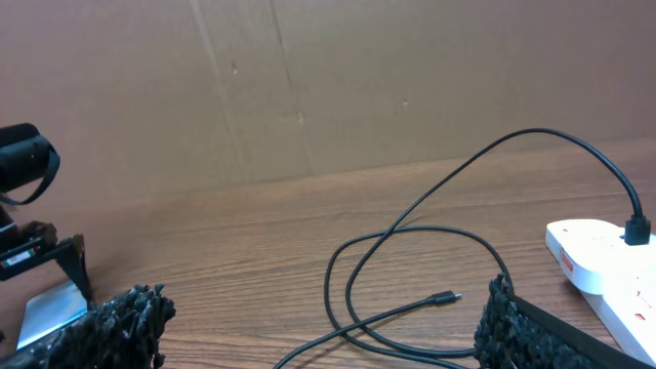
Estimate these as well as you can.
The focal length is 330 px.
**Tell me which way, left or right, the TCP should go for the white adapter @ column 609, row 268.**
right

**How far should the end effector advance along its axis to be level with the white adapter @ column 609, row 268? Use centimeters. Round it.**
13

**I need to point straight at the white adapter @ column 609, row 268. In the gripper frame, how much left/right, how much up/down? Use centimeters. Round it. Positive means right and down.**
21, 9

